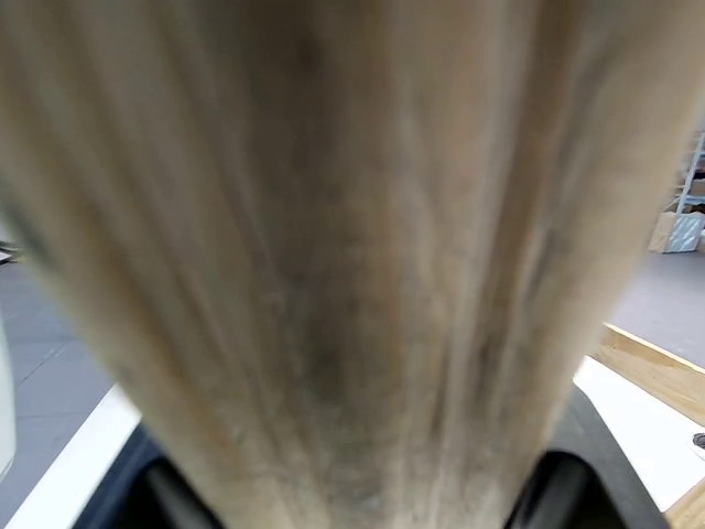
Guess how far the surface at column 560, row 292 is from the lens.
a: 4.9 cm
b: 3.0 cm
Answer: a
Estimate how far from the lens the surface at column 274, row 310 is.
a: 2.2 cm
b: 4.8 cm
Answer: b
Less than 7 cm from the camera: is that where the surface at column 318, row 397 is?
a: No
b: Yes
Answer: b
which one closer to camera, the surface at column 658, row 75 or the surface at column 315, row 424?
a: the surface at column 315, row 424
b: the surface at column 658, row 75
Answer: b
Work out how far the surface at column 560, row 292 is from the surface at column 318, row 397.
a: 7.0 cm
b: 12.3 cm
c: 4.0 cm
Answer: c
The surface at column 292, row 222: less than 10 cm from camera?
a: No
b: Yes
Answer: b
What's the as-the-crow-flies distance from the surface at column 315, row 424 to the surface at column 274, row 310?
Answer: 2.1 cm.
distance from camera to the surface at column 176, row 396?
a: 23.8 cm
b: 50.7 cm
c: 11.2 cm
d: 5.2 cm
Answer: d
